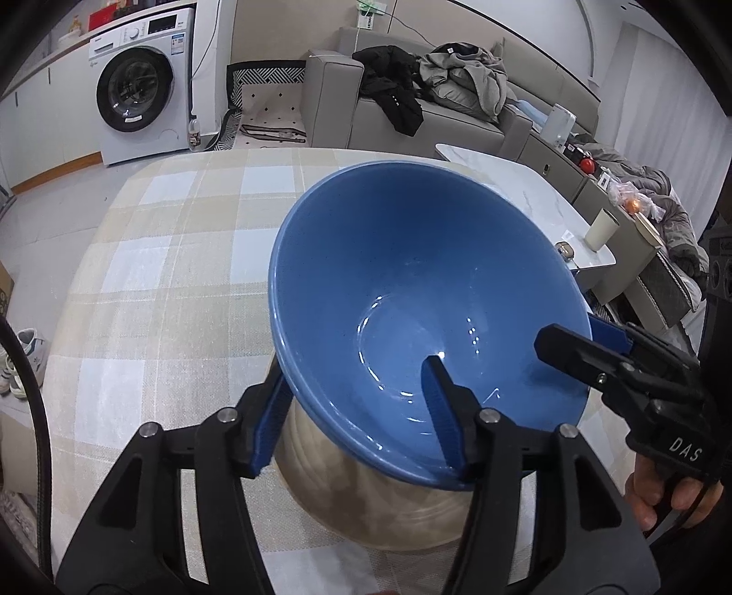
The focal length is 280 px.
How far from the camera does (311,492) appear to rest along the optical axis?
0.494 feet

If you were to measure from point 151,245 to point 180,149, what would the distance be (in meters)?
1.628

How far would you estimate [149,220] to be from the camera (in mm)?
333

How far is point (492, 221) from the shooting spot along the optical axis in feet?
0.610

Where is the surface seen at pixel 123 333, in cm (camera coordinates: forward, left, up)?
(22.0, 25.4, -4.6)

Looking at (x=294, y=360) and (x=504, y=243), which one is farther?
(x=504, y=243)

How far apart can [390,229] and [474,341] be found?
101 millimetres

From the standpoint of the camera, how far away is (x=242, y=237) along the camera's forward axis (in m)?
0.339

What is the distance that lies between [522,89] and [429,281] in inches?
130.87

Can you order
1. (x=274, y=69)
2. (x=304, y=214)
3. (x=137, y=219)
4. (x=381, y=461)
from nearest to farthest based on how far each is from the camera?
1. (x=381, y=461)
2. (x=304, y=214)
3. (x=137, y=219)
4. (x=274, y=69)

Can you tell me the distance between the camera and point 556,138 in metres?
1.454

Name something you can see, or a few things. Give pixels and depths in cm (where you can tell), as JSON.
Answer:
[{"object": "checked tablecloth", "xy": [174, 256], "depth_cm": 29.7}, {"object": "cup", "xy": [602, 229]}, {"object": "washing machine", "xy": [142, 92]}, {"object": "sofa", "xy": [450, 127]}, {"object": "white marble side table", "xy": [526, 192]}]

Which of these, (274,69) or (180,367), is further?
(274,69)

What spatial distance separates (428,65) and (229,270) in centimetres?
232.4

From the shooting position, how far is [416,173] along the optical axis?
17.2 cm

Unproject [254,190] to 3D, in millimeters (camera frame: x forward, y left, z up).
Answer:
(408, 168, 163)

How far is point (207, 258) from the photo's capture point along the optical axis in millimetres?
305

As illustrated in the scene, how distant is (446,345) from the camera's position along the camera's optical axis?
0.192m
